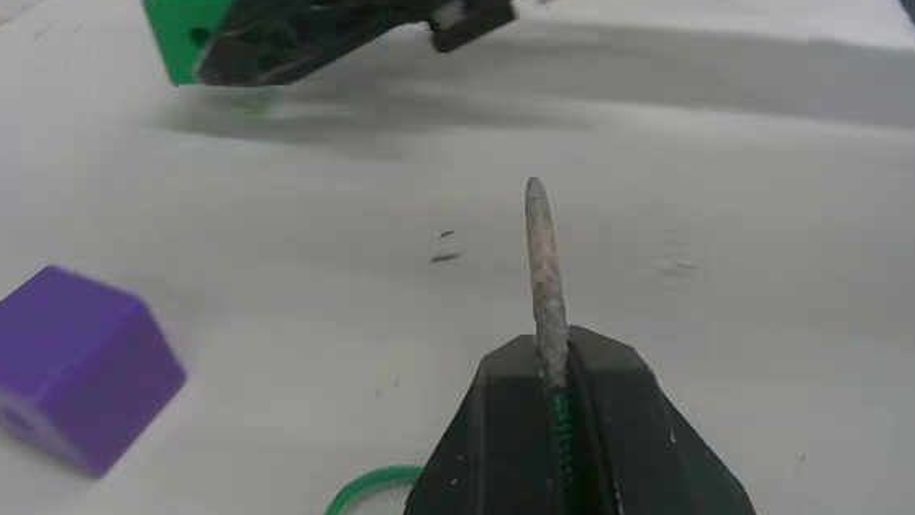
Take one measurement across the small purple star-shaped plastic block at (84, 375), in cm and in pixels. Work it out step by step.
Physical span ≈ 3.8 cm
Opposite edges: (0, 302), (143, 427)
Span in the image = sqrt((143 - 0)^2 + (427 - 302)^2) = 190 px
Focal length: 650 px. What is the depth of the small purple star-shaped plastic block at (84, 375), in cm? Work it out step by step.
Depth = focal length * physical span / span in the image = 650 * 3.8 / 190 = 13.0 cm
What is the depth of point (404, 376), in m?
0.152
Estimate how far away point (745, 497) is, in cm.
6.6
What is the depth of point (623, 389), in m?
0.075
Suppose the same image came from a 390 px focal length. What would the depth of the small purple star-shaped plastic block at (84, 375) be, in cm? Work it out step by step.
Depth = focal length * physical span / span in the image = 390 * 3.8 / 190 = 7.8 cm
